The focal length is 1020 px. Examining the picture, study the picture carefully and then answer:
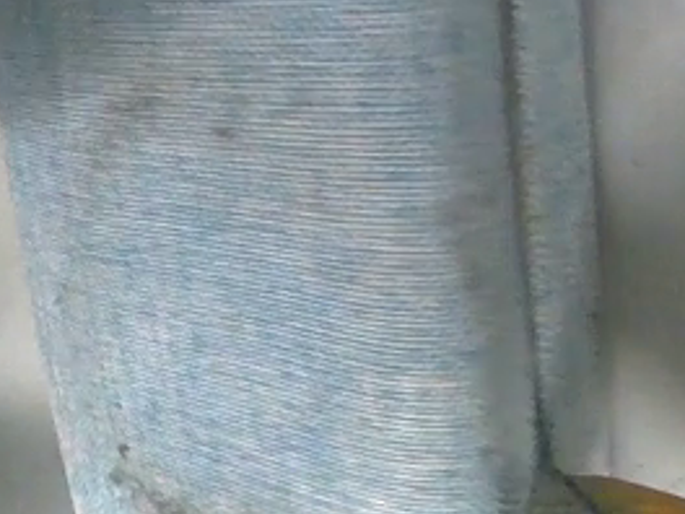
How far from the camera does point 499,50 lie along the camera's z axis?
8.8 cm

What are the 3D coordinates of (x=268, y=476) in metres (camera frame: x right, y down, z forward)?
(-0.008, 0.022, 0.105)

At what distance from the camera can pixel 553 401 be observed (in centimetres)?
10.1

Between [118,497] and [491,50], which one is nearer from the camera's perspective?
[491,50]

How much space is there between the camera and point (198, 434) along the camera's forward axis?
10.8 cm

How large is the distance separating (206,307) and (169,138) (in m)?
0.02

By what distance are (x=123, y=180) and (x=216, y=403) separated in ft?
0.08

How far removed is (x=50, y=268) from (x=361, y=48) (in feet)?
0.15

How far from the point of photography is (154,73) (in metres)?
0.10

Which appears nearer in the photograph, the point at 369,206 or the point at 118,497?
the point at 369,206

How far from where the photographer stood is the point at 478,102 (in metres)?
0.09

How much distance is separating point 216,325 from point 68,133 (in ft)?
0.08

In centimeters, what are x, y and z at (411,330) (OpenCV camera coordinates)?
(0.6, 0.6, 9.5)

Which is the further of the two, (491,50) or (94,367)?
(94,367)

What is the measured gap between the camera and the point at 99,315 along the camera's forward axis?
108mm

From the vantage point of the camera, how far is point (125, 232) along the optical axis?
103mm

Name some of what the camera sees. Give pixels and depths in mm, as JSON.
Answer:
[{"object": "pouch", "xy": [281, 188], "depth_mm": 95}]

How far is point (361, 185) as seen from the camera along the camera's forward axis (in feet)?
0.30
